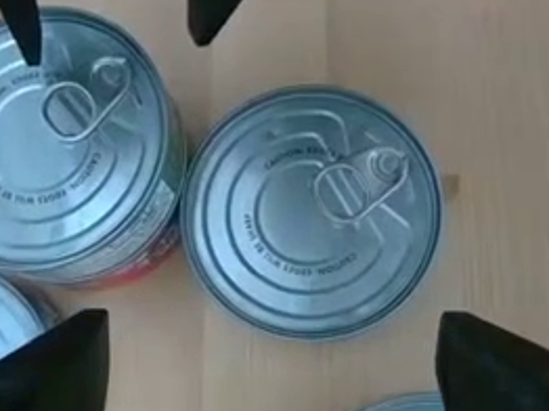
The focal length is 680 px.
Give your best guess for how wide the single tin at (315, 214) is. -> 3.3 in.
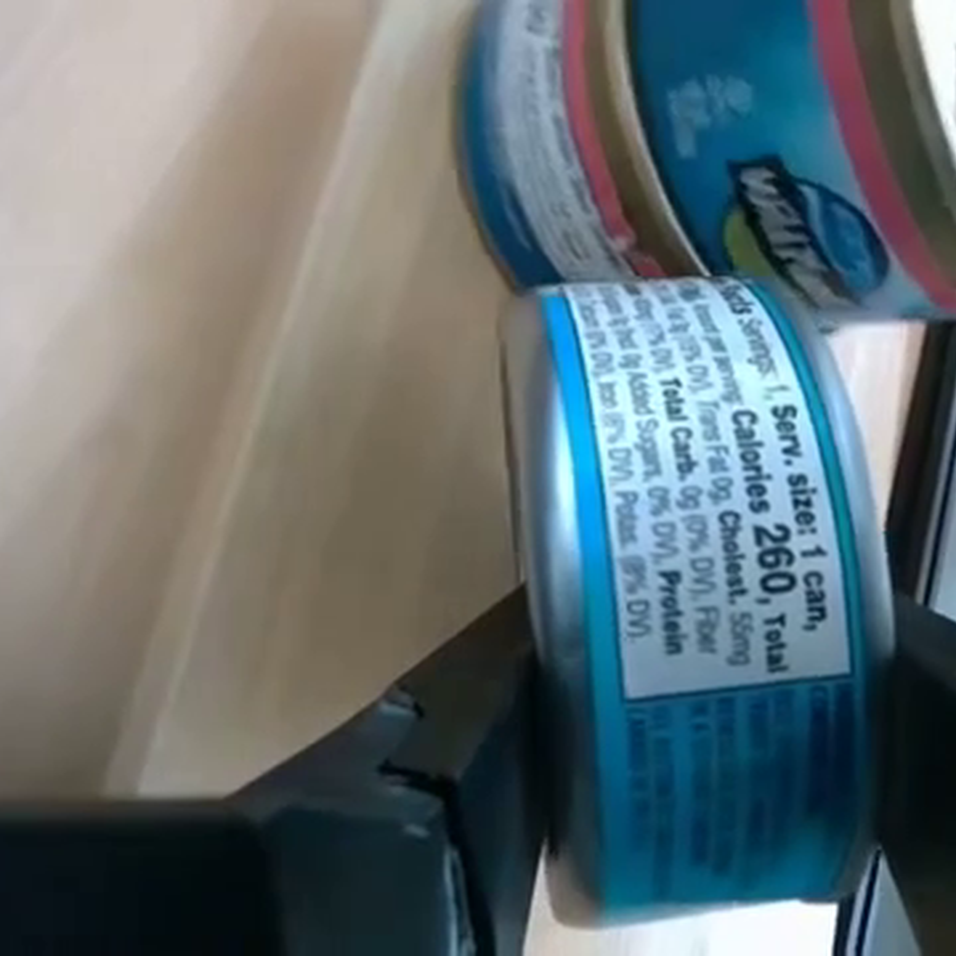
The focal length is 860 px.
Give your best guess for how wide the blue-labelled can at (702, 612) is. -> 1.4 in.
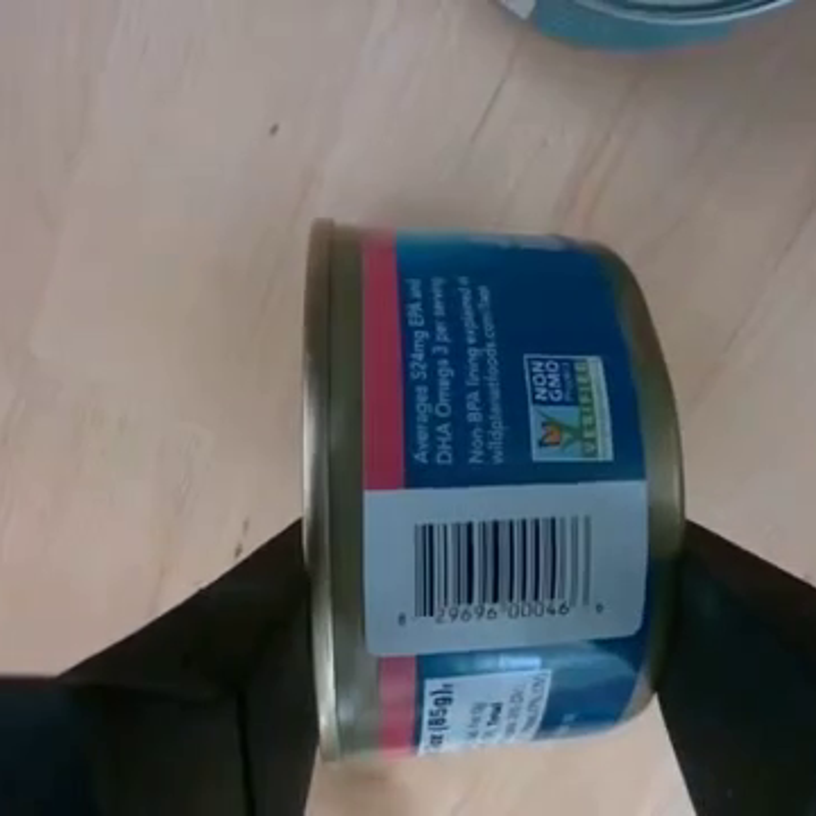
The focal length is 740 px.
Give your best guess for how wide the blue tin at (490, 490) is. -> 1.7 in.
